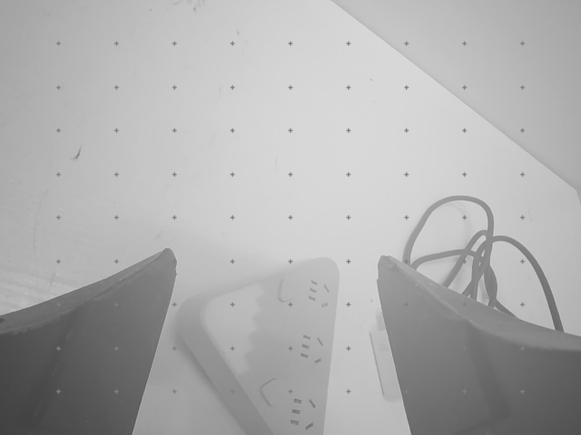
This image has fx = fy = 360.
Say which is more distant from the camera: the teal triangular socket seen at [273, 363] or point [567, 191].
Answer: Point [567, 191]
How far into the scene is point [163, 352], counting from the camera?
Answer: 23.2 cm
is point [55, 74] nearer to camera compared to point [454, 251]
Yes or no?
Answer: Yes
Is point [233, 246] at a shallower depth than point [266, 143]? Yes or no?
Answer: Yes
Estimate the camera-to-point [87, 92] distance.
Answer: 26.6 cm
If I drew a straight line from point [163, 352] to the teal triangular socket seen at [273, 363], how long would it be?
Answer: 7.3 cm
